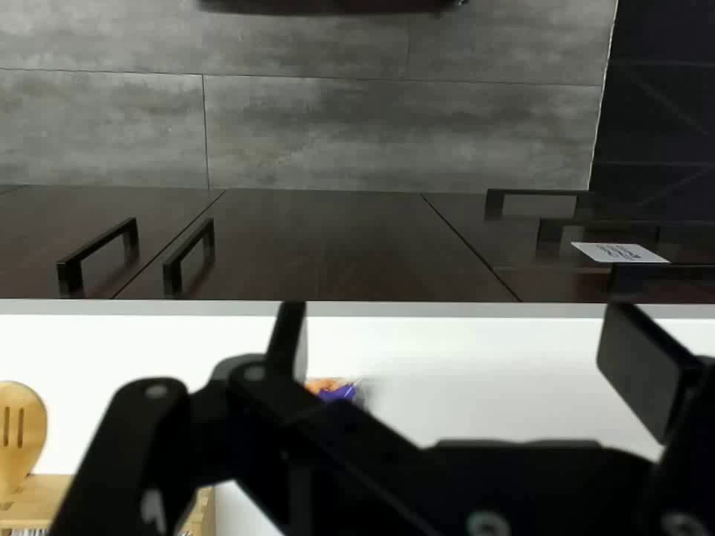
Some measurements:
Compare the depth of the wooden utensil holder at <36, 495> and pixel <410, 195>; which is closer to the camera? It looks like the wooden utensil holder at <36, 495> is nearer.
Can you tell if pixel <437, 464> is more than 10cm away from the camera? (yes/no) No
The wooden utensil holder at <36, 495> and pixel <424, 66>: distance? They're about 109.3cm apart.
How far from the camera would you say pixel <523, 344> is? The camera is 50.8cm from pixel <523, 344>.
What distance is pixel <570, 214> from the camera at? Its depth is about 107.2cm.
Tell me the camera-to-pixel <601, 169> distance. 135.2cm.
